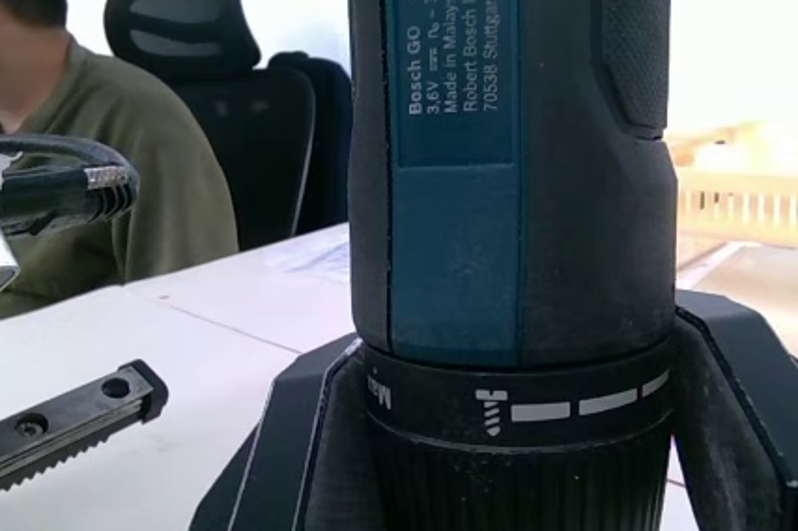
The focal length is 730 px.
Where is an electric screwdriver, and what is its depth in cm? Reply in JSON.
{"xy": [511, 186], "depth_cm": 7.0}
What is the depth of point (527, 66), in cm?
6.8
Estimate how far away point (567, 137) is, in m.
0.07
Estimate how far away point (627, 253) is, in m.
0.07
